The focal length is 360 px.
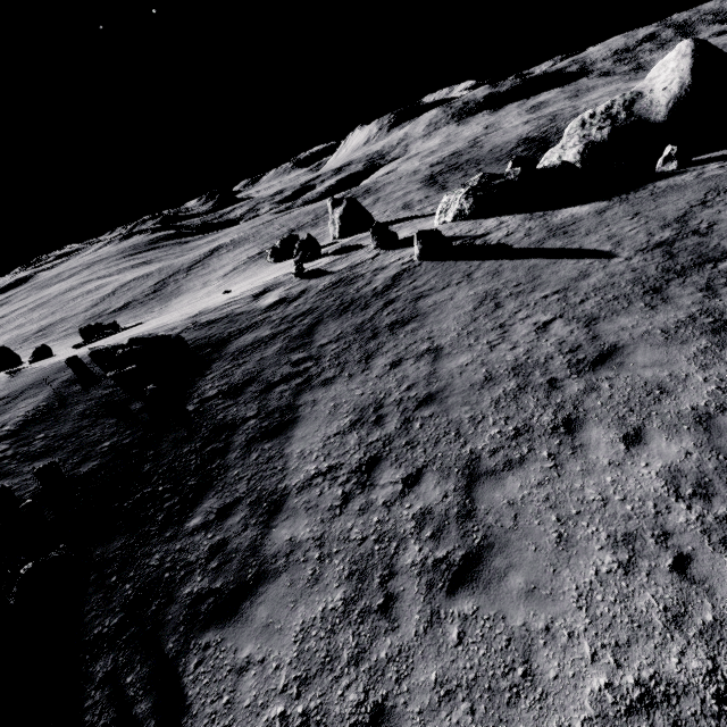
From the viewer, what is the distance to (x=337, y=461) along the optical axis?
8.27 m

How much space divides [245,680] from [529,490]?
537 cm

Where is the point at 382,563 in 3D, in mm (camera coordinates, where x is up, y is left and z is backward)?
(-3387, -317, -6141)

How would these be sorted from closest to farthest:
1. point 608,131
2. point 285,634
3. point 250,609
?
point 285,634 → point 250,609 → point 608,131

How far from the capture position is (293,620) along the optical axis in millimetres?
5816

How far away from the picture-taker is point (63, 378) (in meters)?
14.4

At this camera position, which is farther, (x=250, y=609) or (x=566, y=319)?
(x=566, y=319)

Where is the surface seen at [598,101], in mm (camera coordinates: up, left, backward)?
(51637, -46261, -71688)

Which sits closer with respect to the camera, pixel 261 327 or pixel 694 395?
pixel 694 395

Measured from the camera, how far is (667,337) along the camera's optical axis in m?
8.43

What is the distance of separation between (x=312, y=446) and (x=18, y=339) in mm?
74490

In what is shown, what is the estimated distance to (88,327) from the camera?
120 ft

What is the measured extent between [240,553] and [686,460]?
810 cm

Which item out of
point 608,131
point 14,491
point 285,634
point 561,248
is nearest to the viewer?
point 285,634

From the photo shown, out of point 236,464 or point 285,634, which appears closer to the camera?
point 285,634

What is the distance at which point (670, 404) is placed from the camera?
699cm

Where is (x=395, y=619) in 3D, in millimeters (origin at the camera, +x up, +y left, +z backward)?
(-3815, -482, -5414)

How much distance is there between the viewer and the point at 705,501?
18.0ft

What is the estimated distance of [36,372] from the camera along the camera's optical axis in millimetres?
15883

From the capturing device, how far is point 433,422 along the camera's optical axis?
8414mm

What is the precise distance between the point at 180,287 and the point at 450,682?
6138 cm

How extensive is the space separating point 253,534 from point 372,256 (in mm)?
16329

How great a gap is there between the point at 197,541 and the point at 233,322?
37.5 feet
